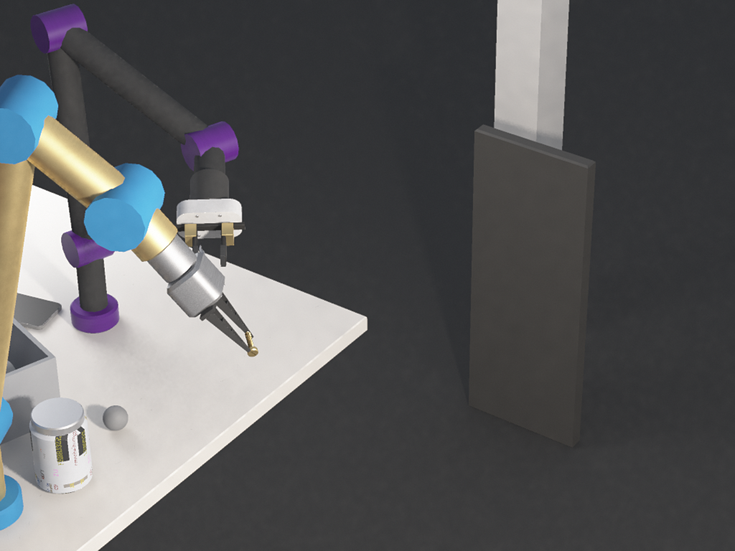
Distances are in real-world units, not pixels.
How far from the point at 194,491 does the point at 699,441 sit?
1.120 meters

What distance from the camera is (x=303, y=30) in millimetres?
6349

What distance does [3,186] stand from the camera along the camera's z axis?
2773mm

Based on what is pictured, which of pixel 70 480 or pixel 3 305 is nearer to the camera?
pixel 3 305

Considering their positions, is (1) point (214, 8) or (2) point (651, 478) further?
(1) point (214, 8)

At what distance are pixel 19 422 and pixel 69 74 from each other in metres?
0.549

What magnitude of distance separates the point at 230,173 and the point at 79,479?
254.4 cm

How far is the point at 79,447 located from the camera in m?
3.143

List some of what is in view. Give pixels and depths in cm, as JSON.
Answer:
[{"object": "ball", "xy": [115, 417], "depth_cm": 328.4}]

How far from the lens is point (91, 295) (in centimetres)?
350.6

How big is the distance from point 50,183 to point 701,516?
82.08 inches

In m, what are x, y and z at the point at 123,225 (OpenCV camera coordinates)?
(-0.319, -0.065, 2.757)

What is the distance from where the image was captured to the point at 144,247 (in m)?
2.785

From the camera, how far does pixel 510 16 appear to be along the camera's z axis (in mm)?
4543

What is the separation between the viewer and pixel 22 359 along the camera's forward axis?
3370 millimetres

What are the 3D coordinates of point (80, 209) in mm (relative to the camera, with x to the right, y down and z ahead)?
(-467, -107, 3418)

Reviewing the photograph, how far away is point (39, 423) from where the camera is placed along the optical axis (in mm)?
3120

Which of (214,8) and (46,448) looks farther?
(214,8)
